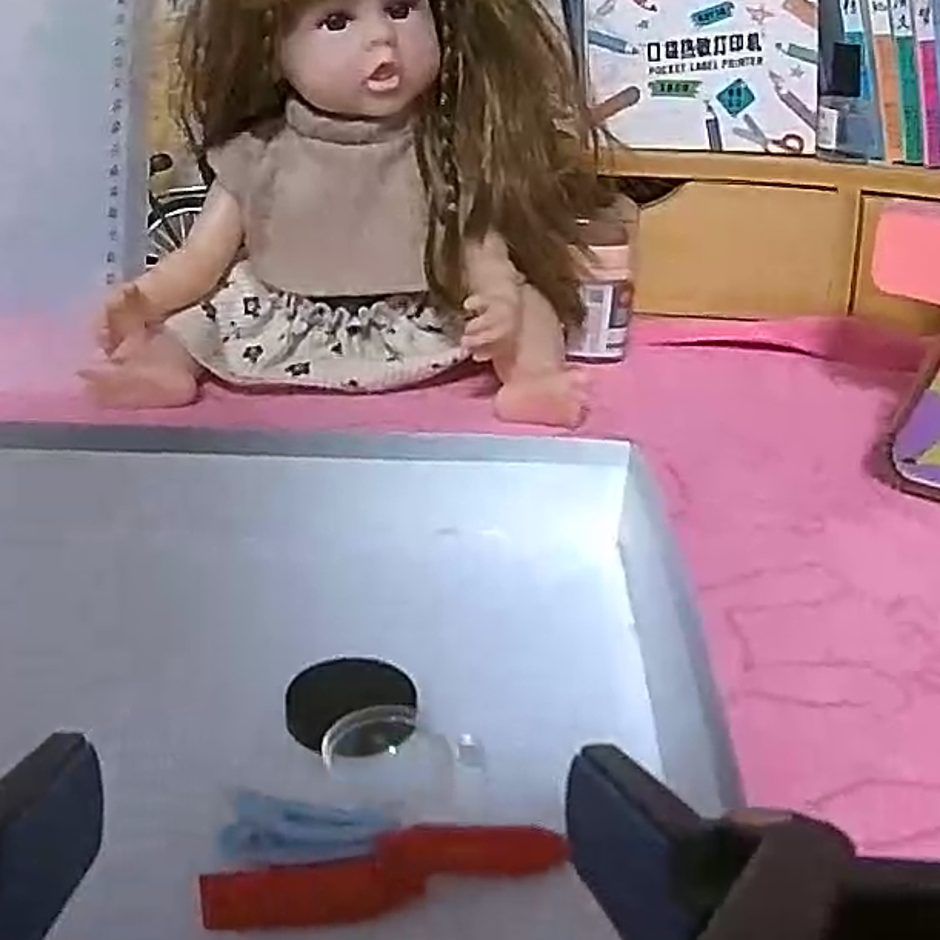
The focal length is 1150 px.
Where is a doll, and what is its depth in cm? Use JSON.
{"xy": [379, 103], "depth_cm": 45.6}
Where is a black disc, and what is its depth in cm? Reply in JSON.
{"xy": [337, 686], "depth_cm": 29.3}
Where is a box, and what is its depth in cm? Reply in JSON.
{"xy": [696, 54], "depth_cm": 51.5}
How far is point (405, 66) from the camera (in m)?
0.452
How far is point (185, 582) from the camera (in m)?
0.345
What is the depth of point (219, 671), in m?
0.305
